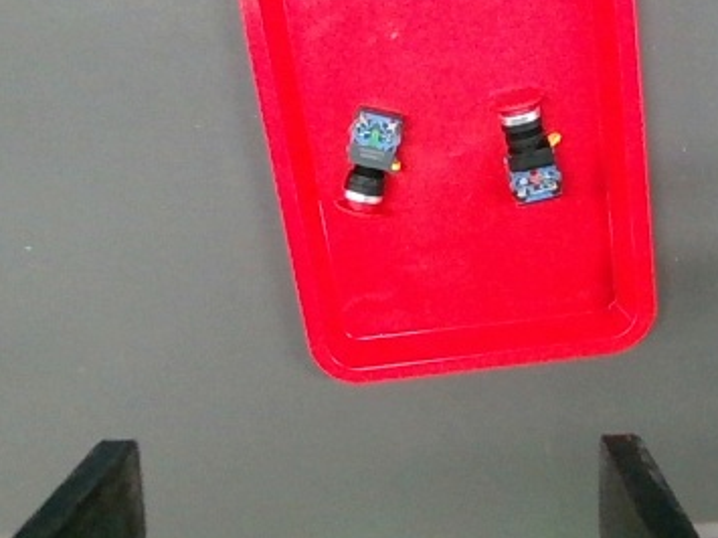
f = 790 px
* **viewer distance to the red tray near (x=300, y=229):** 23.1 inches.
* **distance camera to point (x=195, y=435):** 27.0 inches.
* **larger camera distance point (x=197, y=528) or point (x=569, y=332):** Point (x=197, y=528).
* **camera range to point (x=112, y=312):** 25.7 inches.
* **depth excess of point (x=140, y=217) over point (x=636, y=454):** 18.9 inches.
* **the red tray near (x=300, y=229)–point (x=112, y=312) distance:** 7.0 inches.
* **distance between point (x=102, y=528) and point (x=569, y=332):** 20.0 inches.
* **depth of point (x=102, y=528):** 5.6 inches.
